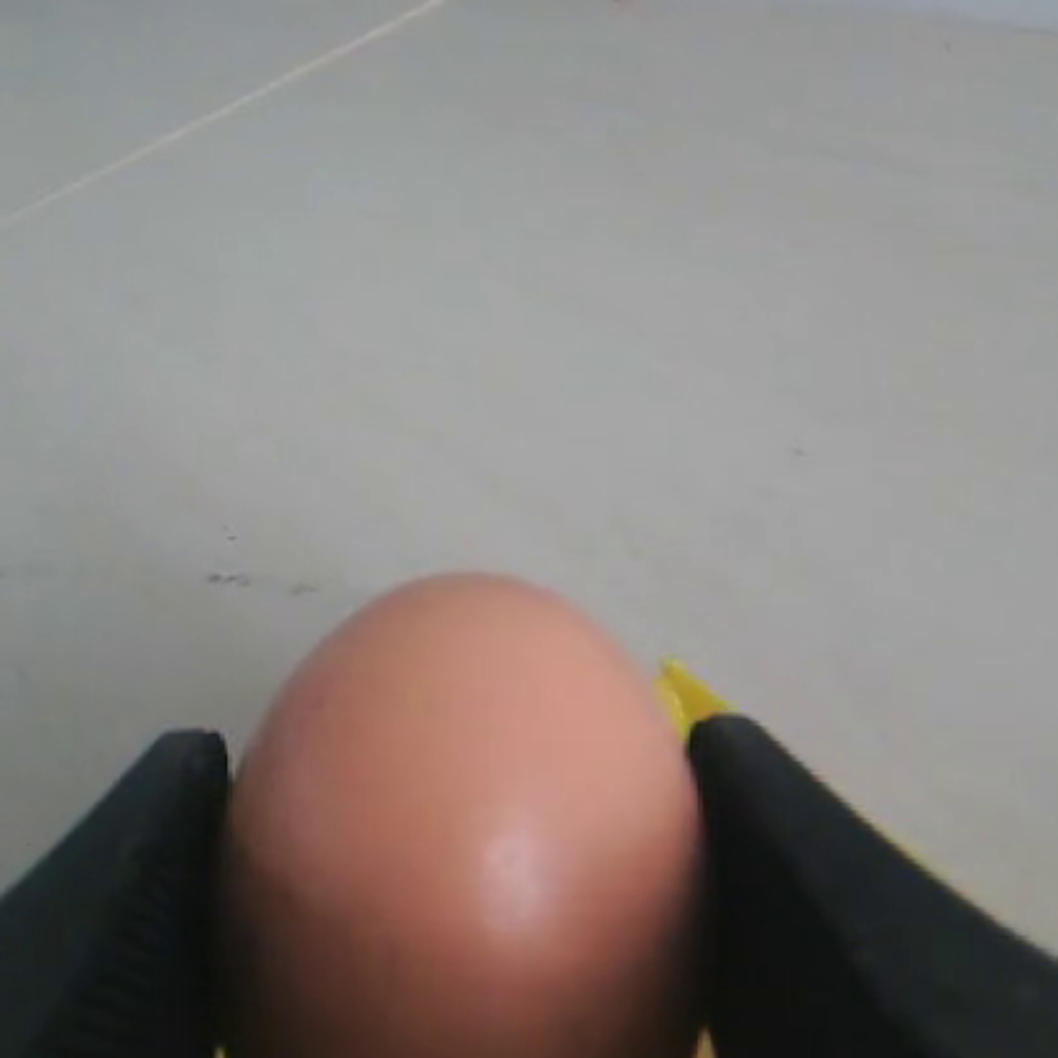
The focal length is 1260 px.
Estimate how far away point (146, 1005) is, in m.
0.090
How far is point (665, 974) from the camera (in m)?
0.096
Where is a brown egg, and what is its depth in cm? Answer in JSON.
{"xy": [461, 862], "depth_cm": 9.1}
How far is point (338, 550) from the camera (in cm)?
33.4
